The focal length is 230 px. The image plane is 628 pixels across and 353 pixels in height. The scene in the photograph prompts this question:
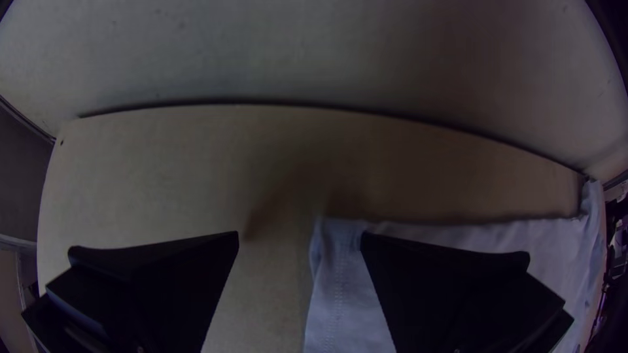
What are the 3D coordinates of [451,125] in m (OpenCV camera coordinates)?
(0.140, -0.050, 0.172)

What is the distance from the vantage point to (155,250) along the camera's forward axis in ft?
0.179

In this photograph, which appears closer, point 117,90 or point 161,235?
point 161,235

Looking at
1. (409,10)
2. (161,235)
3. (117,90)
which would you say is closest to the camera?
(409,10)

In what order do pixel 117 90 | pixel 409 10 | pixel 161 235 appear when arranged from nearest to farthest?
1. pixel 409 10
2. pixel 161 235
3. pixel 117 90

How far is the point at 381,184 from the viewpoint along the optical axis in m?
0.136

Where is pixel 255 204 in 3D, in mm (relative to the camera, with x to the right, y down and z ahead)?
(-26, 15, 130)

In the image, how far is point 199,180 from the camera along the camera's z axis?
133mm

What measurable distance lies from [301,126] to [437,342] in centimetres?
13.8

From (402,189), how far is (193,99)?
176 mm

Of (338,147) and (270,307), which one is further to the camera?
(338,147)

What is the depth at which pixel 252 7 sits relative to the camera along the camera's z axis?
94mm

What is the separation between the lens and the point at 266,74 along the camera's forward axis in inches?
5.70

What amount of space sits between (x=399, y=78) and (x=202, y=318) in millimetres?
175

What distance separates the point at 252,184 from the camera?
0.134 metres

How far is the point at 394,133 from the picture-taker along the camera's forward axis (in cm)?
14.8

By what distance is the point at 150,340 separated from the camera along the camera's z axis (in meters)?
0.038

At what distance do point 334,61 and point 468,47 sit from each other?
0.092m

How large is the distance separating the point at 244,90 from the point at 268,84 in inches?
0.80

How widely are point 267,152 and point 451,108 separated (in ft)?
0.499

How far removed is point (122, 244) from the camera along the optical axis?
0.385 feet

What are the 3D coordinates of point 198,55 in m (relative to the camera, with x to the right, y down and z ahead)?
(-0.068, -0.084, 0.125)

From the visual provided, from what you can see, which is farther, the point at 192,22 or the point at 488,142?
the point at 488,142
